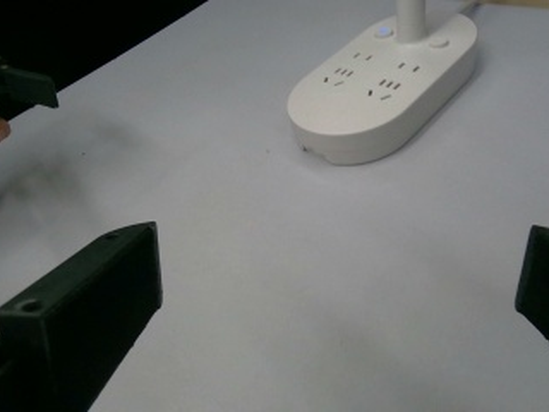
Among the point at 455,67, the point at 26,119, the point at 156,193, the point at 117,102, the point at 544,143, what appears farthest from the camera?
the point at 26,119

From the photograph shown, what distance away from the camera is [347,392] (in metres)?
0.175

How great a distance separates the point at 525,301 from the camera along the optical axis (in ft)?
0.280

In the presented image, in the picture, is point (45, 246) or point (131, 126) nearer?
point (45, 246)

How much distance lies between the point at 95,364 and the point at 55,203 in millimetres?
332

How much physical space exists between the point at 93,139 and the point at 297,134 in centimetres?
24.9

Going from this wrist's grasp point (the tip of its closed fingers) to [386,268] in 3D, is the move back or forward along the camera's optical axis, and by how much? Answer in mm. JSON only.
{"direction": "forward", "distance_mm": 97}

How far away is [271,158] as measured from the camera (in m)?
0.300

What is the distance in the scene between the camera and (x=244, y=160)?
0.310m

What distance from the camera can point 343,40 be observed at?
386mm

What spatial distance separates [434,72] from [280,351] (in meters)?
0.215

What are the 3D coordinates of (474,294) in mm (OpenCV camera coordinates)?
(102, 45, 183)

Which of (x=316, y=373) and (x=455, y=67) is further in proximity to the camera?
(x=455, y=67)

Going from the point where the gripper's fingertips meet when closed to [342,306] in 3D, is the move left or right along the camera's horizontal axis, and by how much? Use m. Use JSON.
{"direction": "right", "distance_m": 0.021}

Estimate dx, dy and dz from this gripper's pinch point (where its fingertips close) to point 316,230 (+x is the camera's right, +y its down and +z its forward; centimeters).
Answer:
(1.1, 1.0, 13.0)

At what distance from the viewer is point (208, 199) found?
0.293m

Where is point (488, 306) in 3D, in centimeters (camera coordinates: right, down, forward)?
(10.6, 5.0, 17.8)

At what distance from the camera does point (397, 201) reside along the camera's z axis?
0.236 metres

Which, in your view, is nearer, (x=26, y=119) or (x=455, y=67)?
(x=455, y=67)

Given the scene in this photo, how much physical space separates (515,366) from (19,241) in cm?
37.3

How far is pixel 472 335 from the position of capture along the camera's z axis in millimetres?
172

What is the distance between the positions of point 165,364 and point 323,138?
0.562 feet

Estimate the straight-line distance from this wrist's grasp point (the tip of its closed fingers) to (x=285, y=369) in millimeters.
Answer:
112

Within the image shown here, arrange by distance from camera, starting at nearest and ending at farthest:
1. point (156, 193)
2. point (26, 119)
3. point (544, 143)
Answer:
point (544, 143) < point (156, 193) < point (26, 119)

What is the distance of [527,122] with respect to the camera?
0.242 meters

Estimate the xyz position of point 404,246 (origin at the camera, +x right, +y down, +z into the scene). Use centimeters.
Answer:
(7.6, 2.4, 21.4)

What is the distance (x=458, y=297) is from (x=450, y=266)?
18 millimetres
